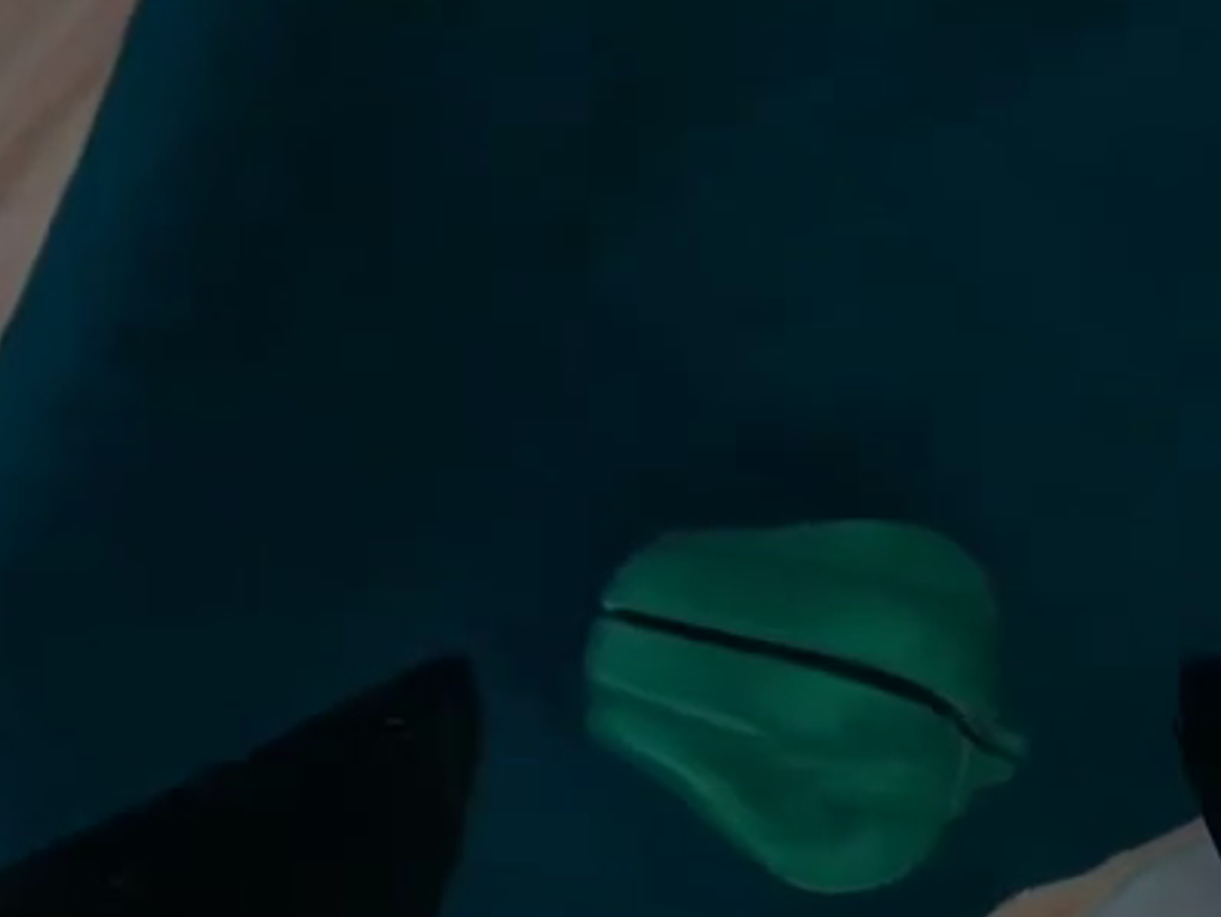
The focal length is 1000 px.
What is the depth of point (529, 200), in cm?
12.1
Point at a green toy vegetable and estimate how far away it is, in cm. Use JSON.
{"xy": [799, 709], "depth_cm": 11.7}
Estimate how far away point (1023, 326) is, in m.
0.135
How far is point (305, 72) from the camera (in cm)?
10.6
